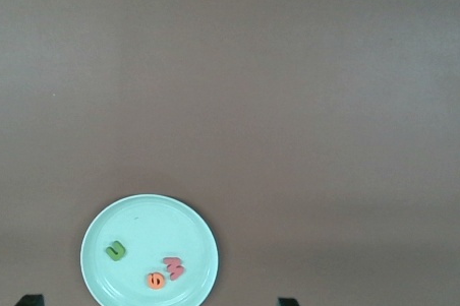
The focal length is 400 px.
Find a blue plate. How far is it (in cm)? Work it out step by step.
Position in the image: (157, 228)
Endpoints: (80, 259), (217, 259)
Apparent size = 217 - 80 = 137 px
Real size ~ 19.7 cm
Distance from the camera = focal length * real size / apparent size = 400 * 19.7 / 137 = 57.5 cm
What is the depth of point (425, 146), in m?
0.56
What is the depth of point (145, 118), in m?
0.56
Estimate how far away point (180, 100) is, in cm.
55.7
